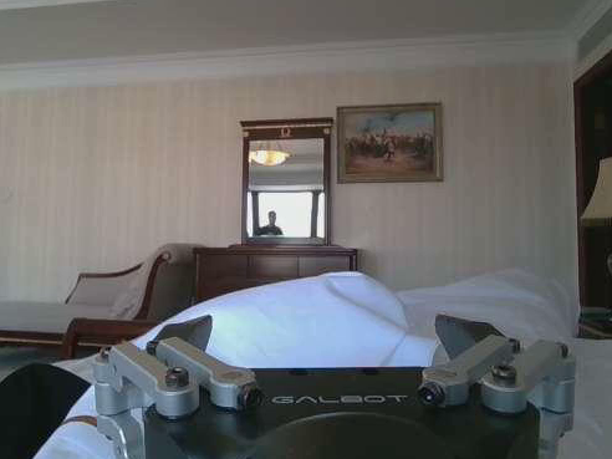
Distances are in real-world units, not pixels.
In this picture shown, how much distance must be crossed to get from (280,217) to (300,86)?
106.3 centimetres

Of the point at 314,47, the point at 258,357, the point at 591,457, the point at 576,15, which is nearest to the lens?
the point at 258,357

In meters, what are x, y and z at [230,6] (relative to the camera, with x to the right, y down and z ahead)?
(-0.505, -1.494, 3.217)

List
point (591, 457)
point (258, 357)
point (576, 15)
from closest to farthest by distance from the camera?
point (258, 357) < point (591, 457) < point (576, 15)

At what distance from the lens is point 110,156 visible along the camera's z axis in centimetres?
412.4

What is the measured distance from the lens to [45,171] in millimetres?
4205

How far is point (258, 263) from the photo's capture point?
3.424 metres

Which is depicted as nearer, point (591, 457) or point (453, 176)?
point (591, 457)

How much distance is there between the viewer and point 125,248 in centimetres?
407.5

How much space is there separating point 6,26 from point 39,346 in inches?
99.27

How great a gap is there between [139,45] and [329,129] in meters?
1.643

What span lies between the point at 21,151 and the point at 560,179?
4.429 meters

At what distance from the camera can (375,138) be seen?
12.423ft

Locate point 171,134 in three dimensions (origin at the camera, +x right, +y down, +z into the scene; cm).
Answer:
(-112.8, -79.2, 405.0)

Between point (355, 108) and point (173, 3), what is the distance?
59.95 inches

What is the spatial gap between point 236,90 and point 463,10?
1812 mm

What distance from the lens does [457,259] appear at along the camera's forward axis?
367.1 centimetres

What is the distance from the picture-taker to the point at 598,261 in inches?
132.45

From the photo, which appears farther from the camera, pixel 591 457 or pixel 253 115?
pixel 253 115

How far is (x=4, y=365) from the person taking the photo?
3.500 metres

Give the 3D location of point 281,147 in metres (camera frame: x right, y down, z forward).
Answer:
(-0.194, -0.653, 3.864)

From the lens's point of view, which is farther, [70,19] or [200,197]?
[200,197]

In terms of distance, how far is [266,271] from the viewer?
341.1 centimetres
